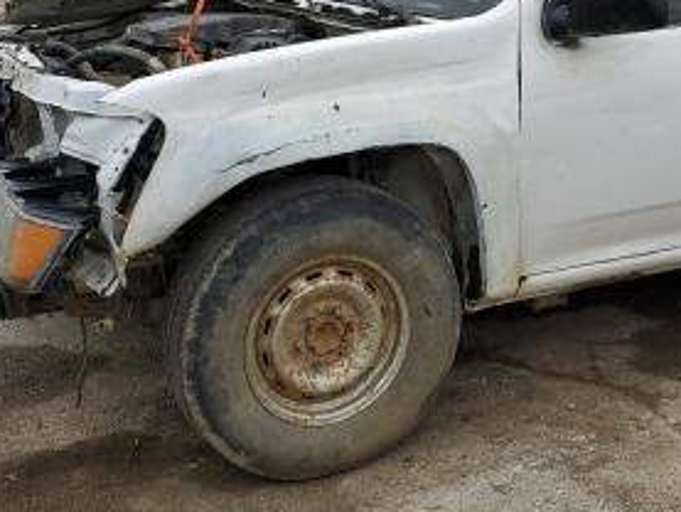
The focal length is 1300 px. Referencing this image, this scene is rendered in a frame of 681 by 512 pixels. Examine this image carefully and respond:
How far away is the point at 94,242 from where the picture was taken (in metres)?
3.75

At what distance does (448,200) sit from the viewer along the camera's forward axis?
409 centimetres

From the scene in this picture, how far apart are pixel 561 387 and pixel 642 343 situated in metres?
0.55

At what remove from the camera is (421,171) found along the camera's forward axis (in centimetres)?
406

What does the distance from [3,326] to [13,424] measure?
952 mm

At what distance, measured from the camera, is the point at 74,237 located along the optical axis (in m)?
3.52

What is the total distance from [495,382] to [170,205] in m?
1.59

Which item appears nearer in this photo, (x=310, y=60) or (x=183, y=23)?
(x=310, y=60)

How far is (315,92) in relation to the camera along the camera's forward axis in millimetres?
3587

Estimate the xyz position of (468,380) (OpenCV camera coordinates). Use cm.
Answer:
(45, 43, 459)

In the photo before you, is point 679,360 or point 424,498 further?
point 679,360

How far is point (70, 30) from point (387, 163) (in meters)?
1.32

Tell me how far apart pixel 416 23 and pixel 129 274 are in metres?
1.12

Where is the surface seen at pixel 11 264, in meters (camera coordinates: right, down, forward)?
(-0.88, 0.02, 3.61)

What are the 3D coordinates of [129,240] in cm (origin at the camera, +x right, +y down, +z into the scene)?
(-55, -4, 347)

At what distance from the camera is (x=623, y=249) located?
14.0 feet

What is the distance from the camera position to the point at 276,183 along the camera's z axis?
3.76 metres

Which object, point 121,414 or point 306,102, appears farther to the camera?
point 121,414

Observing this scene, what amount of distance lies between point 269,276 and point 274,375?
0.33 m

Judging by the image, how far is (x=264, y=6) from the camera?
4.49m

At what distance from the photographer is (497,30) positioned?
382cm
